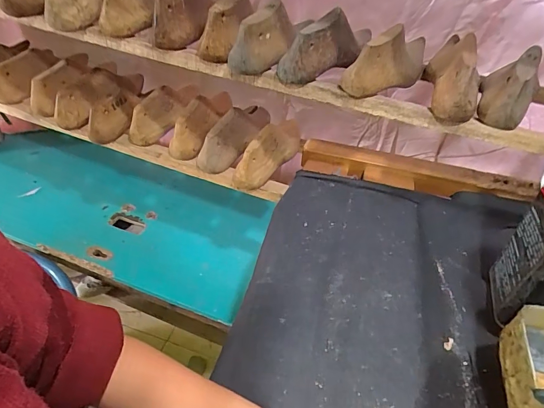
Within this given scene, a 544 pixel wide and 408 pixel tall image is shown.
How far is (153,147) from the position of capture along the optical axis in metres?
0.728

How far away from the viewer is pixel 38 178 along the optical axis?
1.015 meters

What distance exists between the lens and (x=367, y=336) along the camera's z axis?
0.443 m

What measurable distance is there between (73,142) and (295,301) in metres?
0.973

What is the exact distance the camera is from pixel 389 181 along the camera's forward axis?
65.7 cm

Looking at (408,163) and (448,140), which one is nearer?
(408,163)

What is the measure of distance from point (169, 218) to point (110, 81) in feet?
1.102

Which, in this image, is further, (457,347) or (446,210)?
(446,210)

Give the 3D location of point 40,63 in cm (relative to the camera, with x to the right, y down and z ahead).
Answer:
(-50.7, -30.8, 83.0)

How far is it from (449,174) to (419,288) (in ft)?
0.862

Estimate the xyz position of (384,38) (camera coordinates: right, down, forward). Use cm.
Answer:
(15.0, -21.9, 50.2)

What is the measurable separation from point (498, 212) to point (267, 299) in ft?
1.406

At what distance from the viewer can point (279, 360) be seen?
413 millimetres

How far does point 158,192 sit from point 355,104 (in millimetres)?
651

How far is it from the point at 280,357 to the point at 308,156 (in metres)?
0.401

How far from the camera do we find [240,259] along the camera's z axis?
0.862 metres

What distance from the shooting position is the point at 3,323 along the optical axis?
8.31 inches

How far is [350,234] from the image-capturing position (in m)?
0.566

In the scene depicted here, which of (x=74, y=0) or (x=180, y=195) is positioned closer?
(x=74, y=0)

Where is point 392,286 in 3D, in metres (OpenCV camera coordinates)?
(0.160, 0.109, 0.501)

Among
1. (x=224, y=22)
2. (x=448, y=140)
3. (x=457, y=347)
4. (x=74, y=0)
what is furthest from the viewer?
(x=448, y=140)

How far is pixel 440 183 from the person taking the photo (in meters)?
0.667

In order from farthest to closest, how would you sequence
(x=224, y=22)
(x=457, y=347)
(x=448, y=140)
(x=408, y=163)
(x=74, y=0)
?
1. (x=448, y=140)
2. (x=408, y=163)
3. (x=74, y=0)
4. (x=224, y=22)
5. (x=457, y=347)
